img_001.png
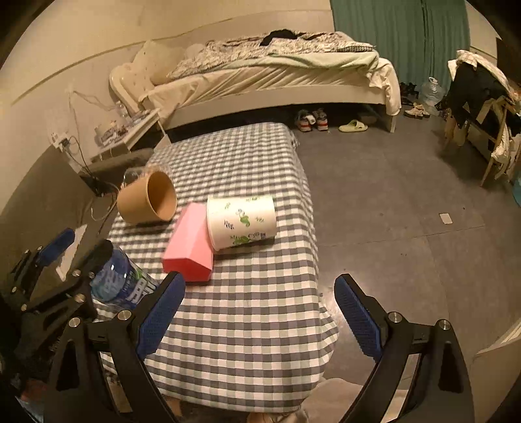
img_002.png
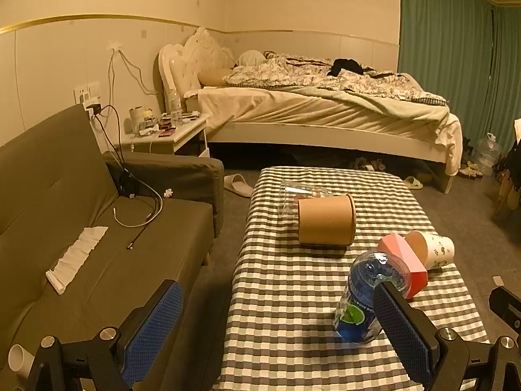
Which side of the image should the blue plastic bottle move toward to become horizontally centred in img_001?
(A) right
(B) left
(A)
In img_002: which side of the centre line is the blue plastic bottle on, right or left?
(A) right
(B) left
(A)
